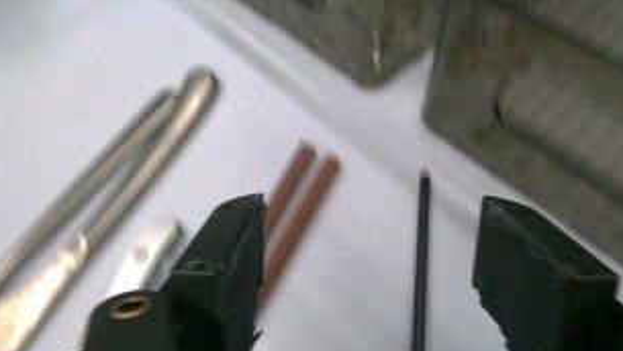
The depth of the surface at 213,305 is 69 millimeters.
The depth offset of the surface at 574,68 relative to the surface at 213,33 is -129 millimeters.
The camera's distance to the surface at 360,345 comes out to 160 millimeters.
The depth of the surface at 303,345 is 162 millimeters.
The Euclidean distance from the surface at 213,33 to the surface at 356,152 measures 120 millimeters.
